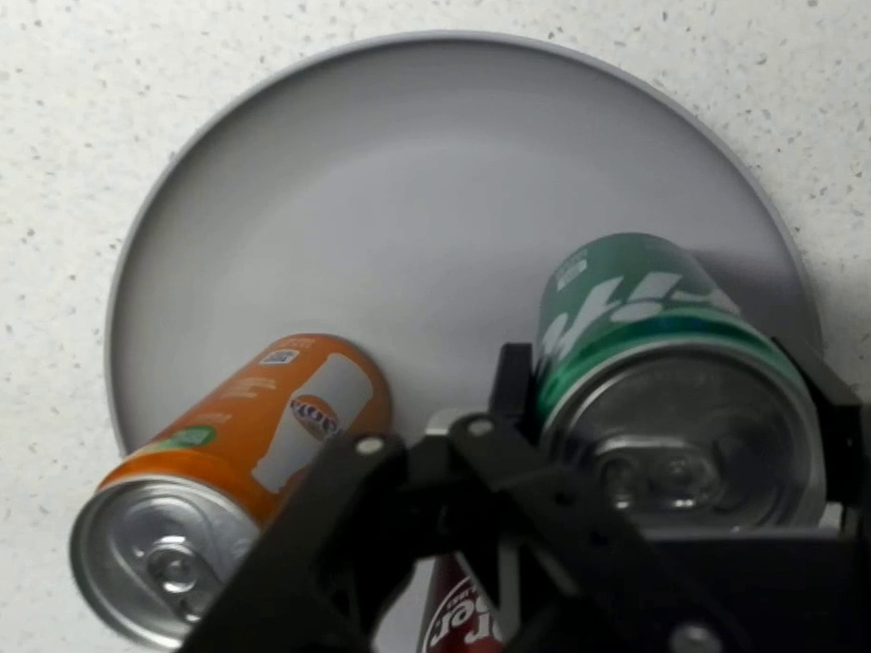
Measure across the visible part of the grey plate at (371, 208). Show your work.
Physical span ≈ 22.5 cm
Edges: (111, 300), (738, 162)
Span in the image = √((738 - 111)² + (300 - 162)²) = 642 px
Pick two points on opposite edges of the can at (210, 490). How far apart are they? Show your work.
Physical span ≈ 11.2 cm
Edges: (95, 610), (351, 344)
Span in the image = √((351 - 95)² + (610 - 344)²) = 369 px
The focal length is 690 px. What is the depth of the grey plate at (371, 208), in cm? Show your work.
Distance from the camera = focal length · physical span / span in the image = 690 · 22.5 / 642 = 24.2 cm
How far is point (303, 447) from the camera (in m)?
0.20
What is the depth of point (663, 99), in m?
0.22
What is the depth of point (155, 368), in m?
0.26
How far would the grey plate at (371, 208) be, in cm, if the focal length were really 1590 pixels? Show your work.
Distance from the camera = focal length · physical span / span in the image = 1590 · 22.5 / 642 = 55.7 cm
